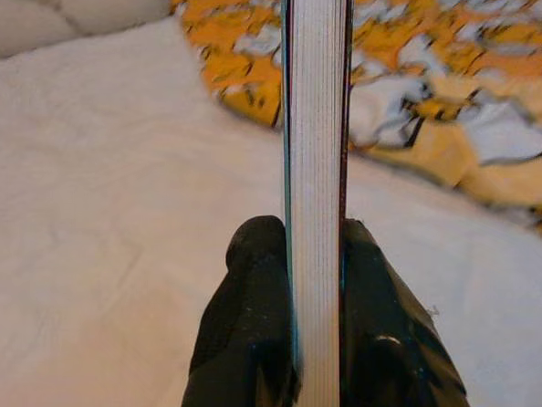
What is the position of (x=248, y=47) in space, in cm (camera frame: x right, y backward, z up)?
(-4.5, -74.2, 31.1)

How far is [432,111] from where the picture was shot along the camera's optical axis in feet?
1.318

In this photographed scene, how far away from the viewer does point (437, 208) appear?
373mm

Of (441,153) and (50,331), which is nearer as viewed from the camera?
(50,331)

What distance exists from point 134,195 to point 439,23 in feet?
2.189

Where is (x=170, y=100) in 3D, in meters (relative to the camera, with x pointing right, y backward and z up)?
(-0.169, -0.622, 0.172)

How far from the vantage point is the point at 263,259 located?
0.076 m

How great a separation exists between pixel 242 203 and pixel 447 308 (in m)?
0.225

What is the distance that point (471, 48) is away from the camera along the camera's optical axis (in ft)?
2.053

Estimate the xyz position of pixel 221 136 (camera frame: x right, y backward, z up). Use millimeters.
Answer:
(-70, -519, 93)

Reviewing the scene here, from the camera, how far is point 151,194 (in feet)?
1.447

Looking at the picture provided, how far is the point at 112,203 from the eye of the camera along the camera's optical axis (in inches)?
17.14

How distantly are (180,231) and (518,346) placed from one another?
31.1 cm

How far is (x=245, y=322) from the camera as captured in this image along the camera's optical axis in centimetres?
6.0

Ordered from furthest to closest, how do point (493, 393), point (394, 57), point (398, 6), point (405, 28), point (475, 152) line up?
point (398, 6)
point (405, 28)
point (394, 57)
point (475, 152)
point (493, 393)

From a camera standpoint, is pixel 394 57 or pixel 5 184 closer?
pixel 5 184

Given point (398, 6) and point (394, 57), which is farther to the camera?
point (398, 6)

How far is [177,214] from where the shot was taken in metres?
0.409

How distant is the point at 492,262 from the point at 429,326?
308 millimetres

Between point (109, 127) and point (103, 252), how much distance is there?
0.905ft

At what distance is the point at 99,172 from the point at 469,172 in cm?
44.3

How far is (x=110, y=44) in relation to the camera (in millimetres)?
877

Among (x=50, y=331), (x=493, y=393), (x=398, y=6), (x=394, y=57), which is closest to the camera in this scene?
(x=493, y=393)
